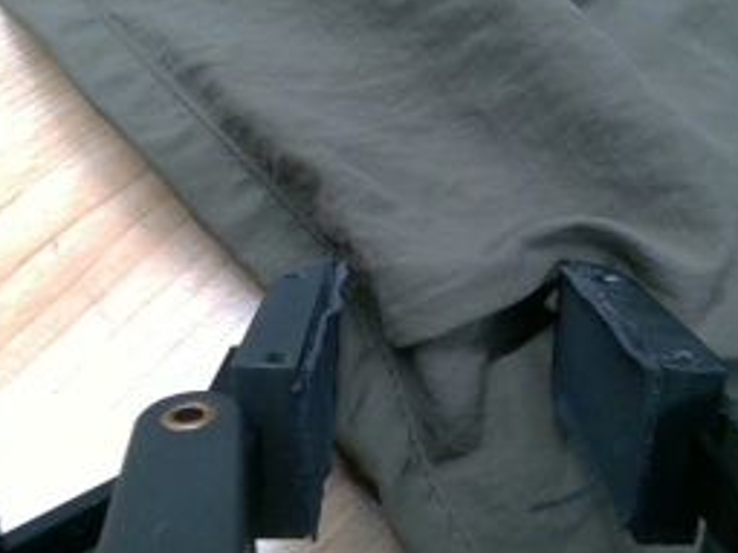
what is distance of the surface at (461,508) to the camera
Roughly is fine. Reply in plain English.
Along the camera's viewing axis, the surface at (461,508) is 9 cm out.

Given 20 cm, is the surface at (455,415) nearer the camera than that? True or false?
true

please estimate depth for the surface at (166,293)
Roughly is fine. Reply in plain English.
Relative to the camera, the surface at (166,293) sits at a depth of 11 cm.

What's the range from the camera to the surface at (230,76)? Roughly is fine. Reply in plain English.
In camera coordinates, the surface at (230,76) has a depth of 12 cm.

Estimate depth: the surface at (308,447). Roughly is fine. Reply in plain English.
From the lens, the surface at (308,447) is about 8 cm away.

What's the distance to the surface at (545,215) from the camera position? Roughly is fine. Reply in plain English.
Measured from the camera, the surface at (545,215) is 11 cm away.

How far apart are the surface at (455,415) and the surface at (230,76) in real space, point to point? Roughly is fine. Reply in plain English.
The surface at (455,415) and the surface at (230,76) sit about 7 cm from each other.

